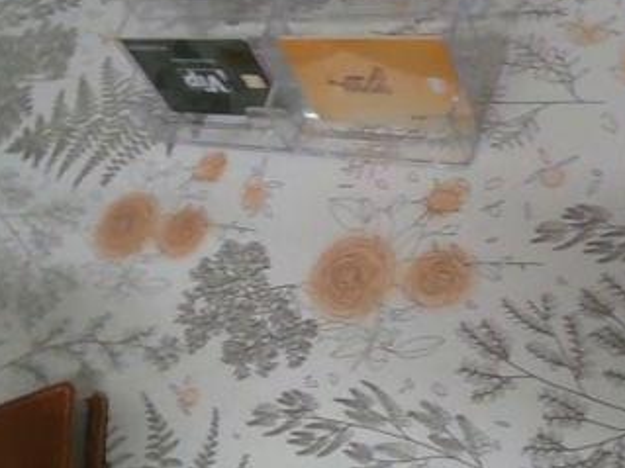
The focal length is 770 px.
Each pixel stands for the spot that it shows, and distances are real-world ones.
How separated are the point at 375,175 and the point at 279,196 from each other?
52 millimetres

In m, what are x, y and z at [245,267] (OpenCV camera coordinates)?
(-0.031, 0.016, 0.374)

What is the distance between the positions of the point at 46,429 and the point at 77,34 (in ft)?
0.96

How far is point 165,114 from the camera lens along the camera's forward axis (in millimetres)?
456

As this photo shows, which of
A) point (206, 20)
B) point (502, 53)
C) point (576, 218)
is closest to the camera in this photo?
point (576, 218)

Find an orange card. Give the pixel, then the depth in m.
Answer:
[367,81], 0.350 m

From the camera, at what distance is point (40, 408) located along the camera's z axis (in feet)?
1.20

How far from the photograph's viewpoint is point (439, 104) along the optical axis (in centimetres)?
34.0

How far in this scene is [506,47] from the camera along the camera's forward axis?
360 mm

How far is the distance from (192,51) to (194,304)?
12.7 cm

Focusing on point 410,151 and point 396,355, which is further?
point 410,151

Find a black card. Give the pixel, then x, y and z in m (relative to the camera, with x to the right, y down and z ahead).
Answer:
(196, 75), at (-0.060, -0.083, 0.408)

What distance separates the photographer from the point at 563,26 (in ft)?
1.15

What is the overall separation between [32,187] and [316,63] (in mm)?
217

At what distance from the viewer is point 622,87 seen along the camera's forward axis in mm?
320

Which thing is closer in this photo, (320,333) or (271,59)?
(320,333)

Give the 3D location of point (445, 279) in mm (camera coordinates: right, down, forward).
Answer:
(56, 19, 319)

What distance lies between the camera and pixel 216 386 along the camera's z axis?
0.35 m

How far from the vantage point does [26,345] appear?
16.56 inches
